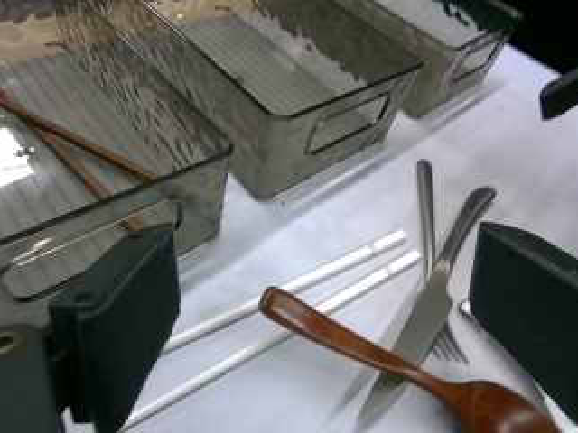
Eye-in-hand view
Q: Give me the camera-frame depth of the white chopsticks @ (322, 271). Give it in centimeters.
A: 25.8 cm
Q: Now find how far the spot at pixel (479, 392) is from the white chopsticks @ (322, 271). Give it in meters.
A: 0.111 m
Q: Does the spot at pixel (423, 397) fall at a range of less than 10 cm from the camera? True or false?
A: false
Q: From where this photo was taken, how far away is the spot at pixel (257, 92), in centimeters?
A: 36.1 cm
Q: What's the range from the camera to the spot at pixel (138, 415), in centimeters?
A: 18.8 cm
